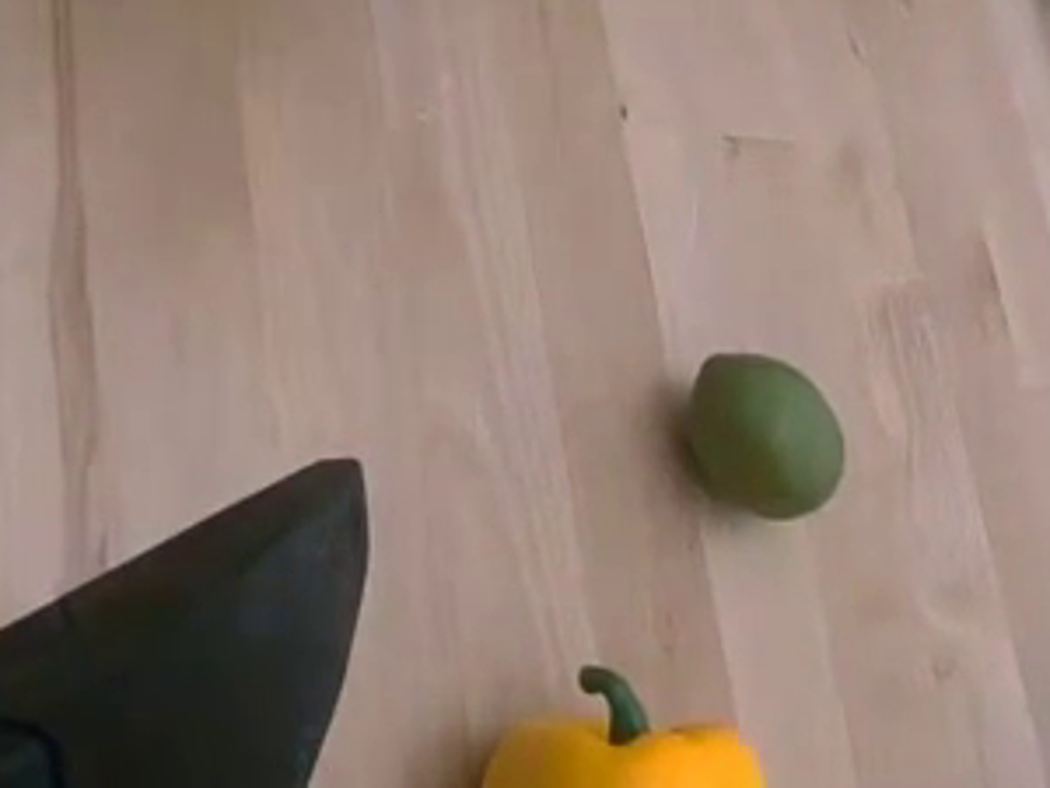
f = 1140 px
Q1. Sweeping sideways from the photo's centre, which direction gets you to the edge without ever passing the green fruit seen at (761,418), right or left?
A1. Left.

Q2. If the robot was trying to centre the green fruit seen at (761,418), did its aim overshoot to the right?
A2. No.

